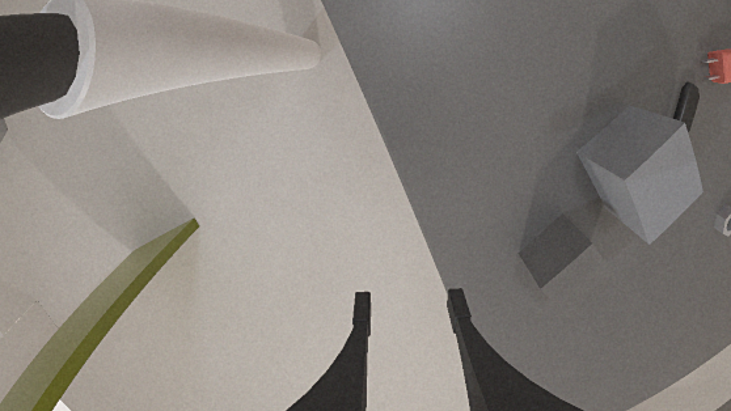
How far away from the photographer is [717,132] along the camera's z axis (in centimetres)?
16.5

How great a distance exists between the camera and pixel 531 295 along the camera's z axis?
0.229m

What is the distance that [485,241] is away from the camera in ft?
0.696

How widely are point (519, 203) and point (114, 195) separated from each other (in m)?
1.467

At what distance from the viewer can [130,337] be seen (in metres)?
1.486

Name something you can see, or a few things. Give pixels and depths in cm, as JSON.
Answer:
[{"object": "USB stick", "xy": [687, 105], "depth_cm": 15.3}, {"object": "block", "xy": [643, 170], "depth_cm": 13.3}, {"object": "charger", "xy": [725, 66], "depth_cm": 12.9}, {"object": "nut", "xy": [723, 217], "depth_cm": 18.2}]

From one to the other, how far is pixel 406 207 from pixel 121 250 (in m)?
1.249

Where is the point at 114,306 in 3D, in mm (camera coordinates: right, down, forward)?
(-651, 254, 690)

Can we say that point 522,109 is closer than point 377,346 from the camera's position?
Yes

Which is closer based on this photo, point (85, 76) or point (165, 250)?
point (85, 76)

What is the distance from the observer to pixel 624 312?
236 millimetres

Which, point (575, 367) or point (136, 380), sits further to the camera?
point (136, 380)

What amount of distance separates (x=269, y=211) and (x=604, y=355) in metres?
1.049

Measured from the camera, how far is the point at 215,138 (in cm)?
103.7

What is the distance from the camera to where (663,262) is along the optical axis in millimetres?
214

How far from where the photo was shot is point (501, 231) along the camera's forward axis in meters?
0.209

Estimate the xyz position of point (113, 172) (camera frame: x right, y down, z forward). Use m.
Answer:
(-1.003, -0.137, 1.099)

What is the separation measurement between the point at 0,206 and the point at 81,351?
5.635 ft
